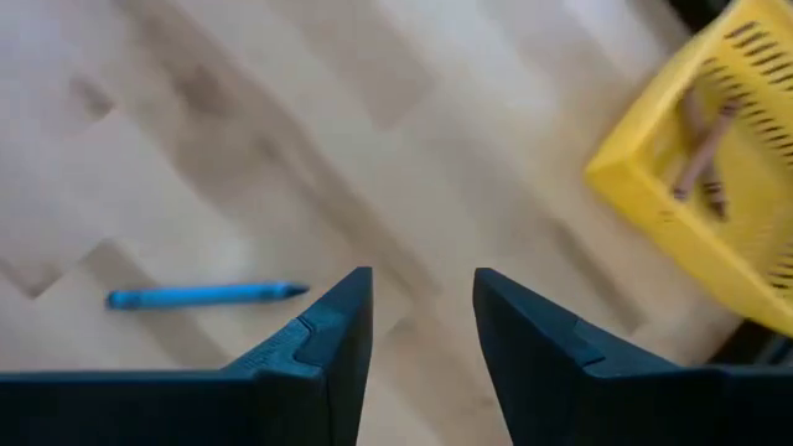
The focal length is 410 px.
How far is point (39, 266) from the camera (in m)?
0.19
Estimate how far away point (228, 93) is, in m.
0.20
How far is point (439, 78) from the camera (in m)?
0.22
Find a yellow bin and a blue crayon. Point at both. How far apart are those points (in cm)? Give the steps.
Yellow bin: pixel (734, 61), depth ≈ 21.8 cm
Blue crayon: pixel (254, 292), depth ≈ 19.5 cm
Offset in the image plane ≈ 27.9 cm
Depth offset = 21.8 - 19.5 = 2.3 cm
Distance = √(offset in the image plane² + depth offset²) = √(27.9² + 2.3²) = 28.0 cm
